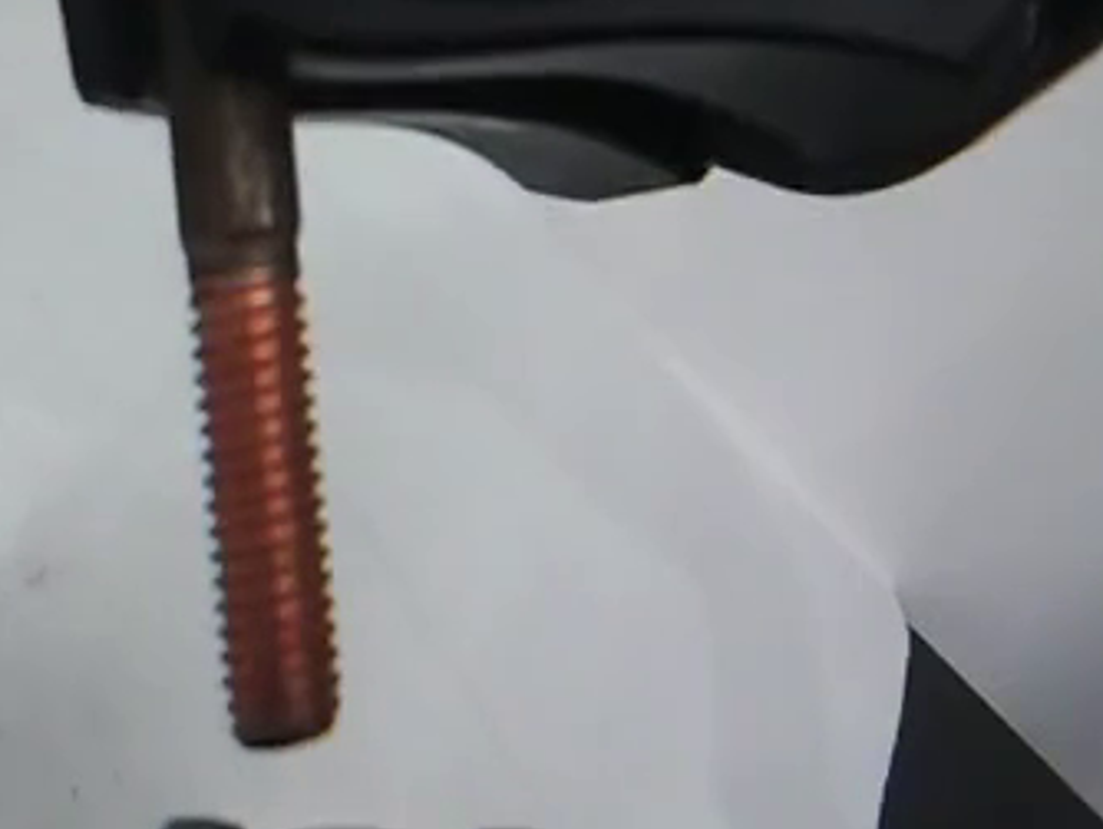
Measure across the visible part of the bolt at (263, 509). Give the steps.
Real span ≈ 4.3 cm
Edge pixels: (227, 80), (283, 745)
Apparent span = √((283 − 227)² + (745 − 80)²) = 667 px
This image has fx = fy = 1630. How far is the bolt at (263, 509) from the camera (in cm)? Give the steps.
Depth = focal length × real span / apparent span = 1630 × 4.3 / 667 = 10.5 cm
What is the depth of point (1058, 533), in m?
0.600
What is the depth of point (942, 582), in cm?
62.7
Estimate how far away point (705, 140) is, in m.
0.136
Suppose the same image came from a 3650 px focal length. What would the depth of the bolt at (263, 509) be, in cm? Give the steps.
Depth = focal length × real span / apparent span = 3650 × 4.3 / 667 = 23.5 cm
